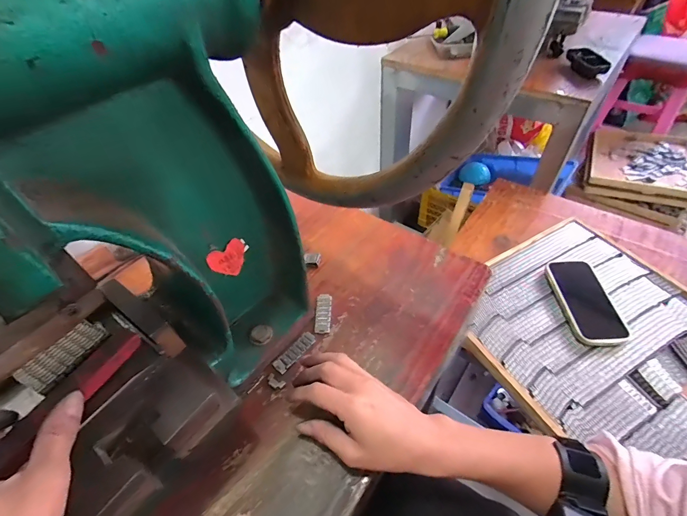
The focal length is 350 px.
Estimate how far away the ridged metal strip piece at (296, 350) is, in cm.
38.2
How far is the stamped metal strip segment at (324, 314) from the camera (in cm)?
41.3
